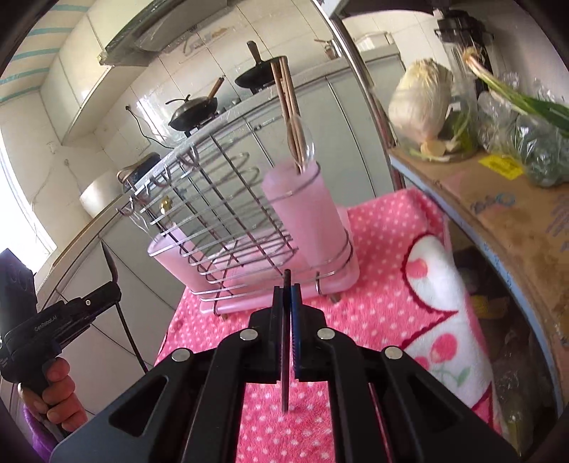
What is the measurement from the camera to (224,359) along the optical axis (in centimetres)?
6.4

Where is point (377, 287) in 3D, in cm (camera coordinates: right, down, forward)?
(11.6, 6.6, 25.2)

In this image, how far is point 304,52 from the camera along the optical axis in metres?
1.052

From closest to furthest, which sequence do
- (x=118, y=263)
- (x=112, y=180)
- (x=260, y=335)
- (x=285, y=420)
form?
(x=260, y=335), (x=285, y=420), (x=118, y=263), (x=112, y=180)

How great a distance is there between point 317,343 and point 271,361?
0.019m

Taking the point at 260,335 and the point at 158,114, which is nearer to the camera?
the point at 260,335

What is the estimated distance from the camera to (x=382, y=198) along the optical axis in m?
0.354

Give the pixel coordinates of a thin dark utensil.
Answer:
[285, 374]

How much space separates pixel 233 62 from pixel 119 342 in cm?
170.0

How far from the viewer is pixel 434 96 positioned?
26.0cm

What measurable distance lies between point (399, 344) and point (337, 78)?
0.949 metres

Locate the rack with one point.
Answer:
(213, 221)

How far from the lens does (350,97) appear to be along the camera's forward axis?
77.9 cm

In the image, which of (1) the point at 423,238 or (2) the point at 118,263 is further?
(2) the point at 118,263

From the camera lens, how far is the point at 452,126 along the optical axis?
0.272m

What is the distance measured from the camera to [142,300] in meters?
0.878

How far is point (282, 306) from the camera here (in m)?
0.103

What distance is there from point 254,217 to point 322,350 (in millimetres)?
1078

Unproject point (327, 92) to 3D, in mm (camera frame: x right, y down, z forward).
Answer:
(176, -598, 772)
